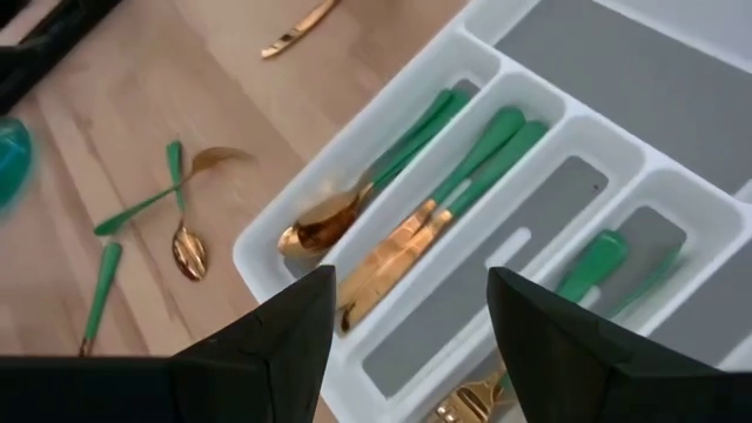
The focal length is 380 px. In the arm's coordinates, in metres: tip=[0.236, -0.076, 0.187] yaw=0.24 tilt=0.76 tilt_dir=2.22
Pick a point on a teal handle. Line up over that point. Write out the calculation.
Teal handle: at (515, 146)
Spot straight below the gripper: (483, 316)
Offset right in the image: about 0.035 m
Offset up in the image: about 0.127 m
Image right, in the arm's axes = (cos(yaw), sin(yaw)) = (cos(0.24), sin(0.24)) = (0.971, 0.238)
Image up, in the arm's axes = (-sin(yaw), cos(yaw)) = (-0.238, 0.971)
Move = offset right * image right + offset up * image up = 0.035 * (0.971, 0.238) + 0.127 * (-0.238, 0.971) = (0.004, 0.132) m
New position = tip + move = (0.236, -0.076) + (0.004, 0.132) = (0.240, 0.056) m
Length of the move = sqrt(0.004^2 + 0.132^2) = 0.132 m
Already lined up (within 0.02 m)? 0.132 >= 0.02, so no
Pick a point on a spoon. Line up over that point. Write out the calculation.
Spoon: at (215, 154)
Spot straight below the gripper: (483, 316)
Offset right in the image: about -0.261 m
Offset up in the image: about 0.169 m
Image right, in the arm's axes = (cos(yaw), sin(yaw)) = (cos(0.24), sin(0.24)) = (0.971, 0.238)
Image up, in the arm's axes = (-sin(yaw), cos(yaw)) = (-0.238, 0.971)
Move = offset right * image right + offset up * image up = -0.261 * (0.971, 0.238) + 0.169 * (-0.238, 0.971) = (-0.294, 0.102) m
New position = tip + move = (0.236, -0.076) + (-0.294, 0.102) = (-0.058, 0.026) m
Length of the move = sqrt((-0.294)^2 + 0.102^2) = 0.311 m
Already lined up (within 0.02 m)? 0.311 >= 0.02, so no
